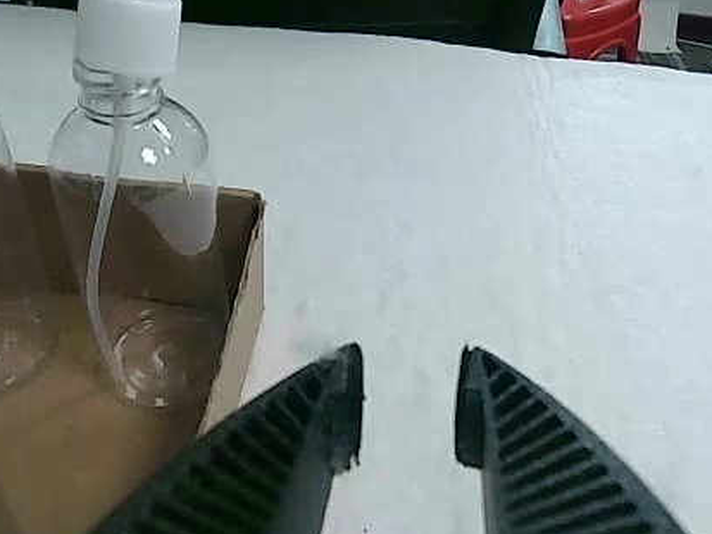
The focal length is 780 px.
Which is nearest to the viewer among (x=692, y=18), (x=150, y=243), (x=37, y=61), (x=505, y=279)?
(x=150, y=243)

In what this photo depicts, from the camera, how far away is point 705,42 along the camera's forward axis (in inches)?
77.41

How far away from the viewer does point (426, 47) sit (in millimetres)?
561

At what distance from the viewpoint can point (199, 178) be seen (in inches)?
9.80

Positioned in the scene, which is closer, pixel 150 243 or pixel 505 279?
pixel 150 243

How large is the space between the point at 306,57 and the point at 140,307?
0.990 ft

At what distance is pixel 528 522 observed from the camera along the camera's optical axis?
93 millimetres

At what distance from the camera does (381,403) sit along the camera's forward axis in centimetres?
31.8

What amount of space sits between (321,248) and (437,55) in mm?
231

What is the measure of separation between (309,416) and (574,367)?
0.238 meters

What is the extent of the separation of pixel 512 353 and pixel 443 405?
1.63 inches

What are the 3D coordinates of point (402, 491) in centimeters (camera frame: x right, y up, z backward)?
(1.7, -8.4, -29.0)

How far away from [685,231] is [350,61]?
251 mm

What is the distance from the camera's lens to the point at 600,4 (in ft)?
4.826

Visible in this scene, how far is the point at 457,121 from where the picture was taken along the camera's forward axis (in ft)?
1.590

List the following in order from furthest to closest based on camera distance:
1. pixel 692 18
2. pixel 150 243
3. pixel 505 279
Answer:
pixel 692 18
pixel 505 279
pixel 150 243

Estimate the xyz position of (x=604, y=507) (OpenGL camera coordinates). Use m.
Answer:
(0.031, -0.030, -0.094)

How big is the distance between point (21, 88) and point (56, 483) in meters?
0.299

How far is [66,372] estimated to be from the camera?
0.323 m

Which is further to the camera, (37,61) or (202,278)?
(37,61)

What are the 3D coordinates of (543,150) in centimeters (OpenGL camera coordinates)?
(11.4, 7.1, -46.7)

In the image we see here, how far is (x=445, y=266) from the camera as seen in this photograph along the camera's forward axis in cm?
38.1
